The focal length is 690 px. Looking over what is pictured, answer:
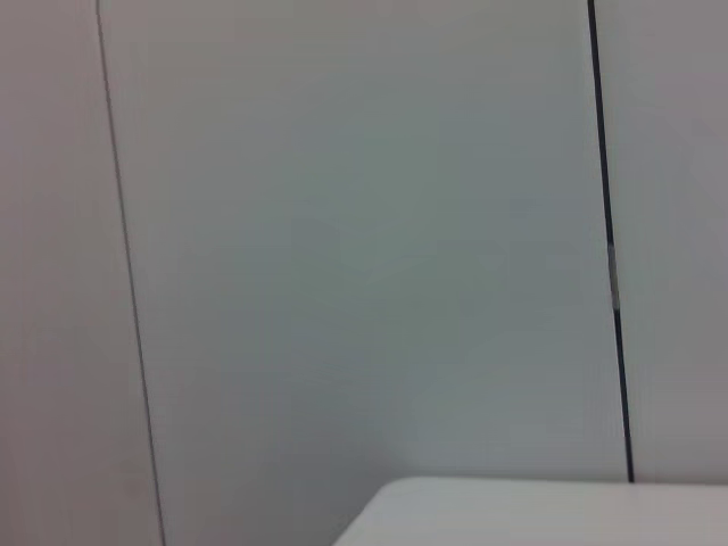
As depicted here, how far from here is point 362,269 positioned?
1.718ft

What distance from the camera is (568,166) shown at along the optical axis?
18.23 inches

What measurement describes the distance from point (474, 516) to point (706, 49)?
0.33 meters

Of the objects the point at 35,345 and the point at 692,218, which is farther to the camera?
the point at 35,345

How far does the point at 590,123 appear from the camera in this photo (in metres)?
0.46

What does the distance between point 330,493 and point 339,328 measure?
0.448ft

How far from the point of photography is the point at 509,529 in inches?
17.23

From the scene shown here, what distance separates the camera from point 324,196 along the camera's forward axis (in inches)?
20.73

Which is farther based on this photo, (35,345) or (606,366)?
(35,345)

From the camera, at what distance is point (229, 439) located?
23.14 inches

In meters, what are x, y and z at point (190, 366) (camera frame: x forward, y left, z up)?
(0.592, 0.141, -0.078)

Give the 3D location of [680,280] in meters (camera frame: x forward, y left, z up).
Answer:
(0.450, -0.209, -0.003)

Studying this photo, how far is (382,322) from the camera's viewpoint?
0.52 m

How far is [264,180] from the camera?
543 millimetres

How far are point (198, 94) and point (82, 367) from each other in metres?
0.27

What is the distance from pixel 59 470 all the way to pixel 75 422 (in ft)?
0.18

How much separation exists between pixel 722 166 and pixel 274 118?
1.020 feet

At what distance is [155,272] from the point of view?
0.59 metres

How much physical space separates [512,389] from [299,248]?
192mm

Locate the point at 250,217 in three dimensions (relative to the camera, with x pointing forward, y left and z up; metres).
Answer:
(0.552, 0.084, 0.046)
